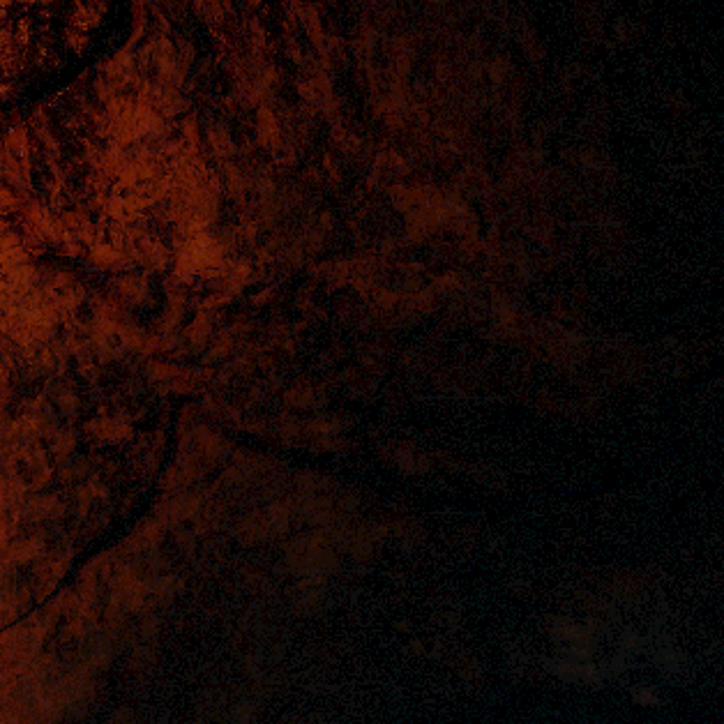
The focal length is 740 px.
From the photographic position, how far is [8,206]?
2543mm

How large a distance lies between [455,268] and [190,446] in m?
1.34

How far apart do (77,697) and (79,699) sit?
0.01m

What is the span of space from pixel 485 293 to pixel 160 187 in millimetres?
1246

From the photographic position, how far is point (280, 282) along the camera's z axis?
9.01ft

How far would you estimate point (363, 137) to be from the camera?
254 cm

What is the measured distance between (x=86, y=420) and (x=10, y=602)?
0.83m

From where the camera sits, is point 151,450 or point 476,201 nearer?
point 476,201

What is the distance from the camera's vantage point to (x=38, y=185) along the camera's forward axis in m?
2.52

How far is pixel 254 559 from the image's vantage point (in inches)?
133

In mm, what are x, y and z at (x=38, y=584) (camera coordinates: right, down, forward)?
(-1371, 924, 3098)

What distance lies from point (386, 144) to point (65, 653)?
244 centimetres

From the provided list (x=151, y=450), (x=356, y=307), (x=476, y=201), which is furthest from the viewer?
(x=151, y=450)

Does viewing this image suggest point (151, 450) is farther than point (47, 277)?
Yes

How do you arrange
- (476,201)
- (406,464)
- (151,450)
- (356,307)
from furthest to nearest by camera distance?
(406,464) > (151,450) > (356,307) > (476,201)

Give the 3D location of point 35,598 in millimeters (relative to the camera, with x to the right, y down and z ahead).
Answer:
(-1378, 980, 3099)

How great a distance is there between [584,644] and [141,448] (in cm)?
237

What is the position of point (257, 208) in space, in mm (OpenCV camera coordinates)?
(-387, -561, 2610)

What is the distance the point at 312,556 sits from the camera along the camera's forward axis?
343 cm

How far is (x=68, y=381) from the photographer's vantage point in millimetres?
2900

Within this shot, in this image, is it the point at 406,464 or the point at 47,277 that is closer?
the point at 47,277

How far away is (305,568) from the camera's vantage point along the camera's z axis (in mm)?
3445

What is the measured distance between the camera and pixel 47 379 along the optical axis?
113 inches
